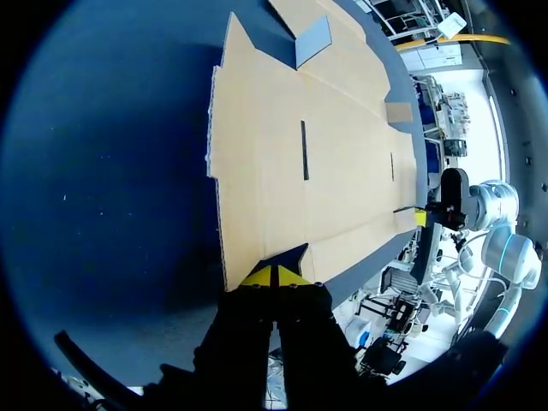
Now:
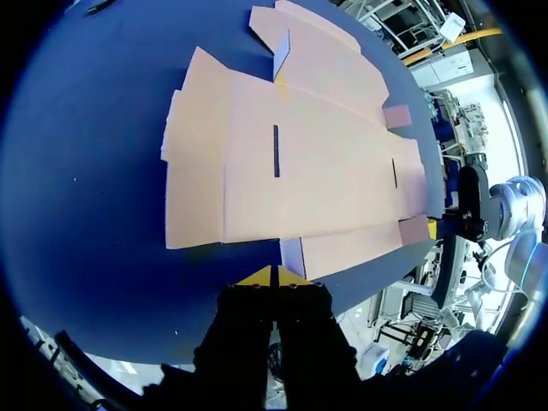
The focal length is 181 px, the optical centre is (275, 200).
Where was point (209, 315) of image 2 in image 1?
hidden
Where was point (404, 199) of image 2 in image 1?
[399, 192]
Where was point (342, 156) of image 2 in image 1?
[356, 153]
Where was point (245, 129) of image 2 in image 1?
[275, 126]
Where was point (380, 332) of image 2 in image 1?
[361, 305]
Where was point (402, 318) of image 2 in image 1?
[382, 292]
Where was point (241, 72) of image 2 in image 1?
[264, 54]
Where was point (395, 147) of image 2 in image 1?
[393, 141]
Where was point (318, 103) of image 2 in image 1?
[337, 97]
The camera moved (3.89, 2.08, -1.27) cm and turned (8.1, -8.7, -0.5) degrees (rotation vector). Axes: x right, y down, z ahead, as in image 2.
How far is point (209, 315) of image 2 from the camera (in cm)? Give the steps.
In image 1: hidden, so can't triangulate
Depth ≈ 10.6 cm
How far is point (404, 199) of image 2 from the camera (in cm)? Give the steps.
In image 1: (399, 192)
Lens distortion: too large to triangulate
Depth ≈ 22.9 cm
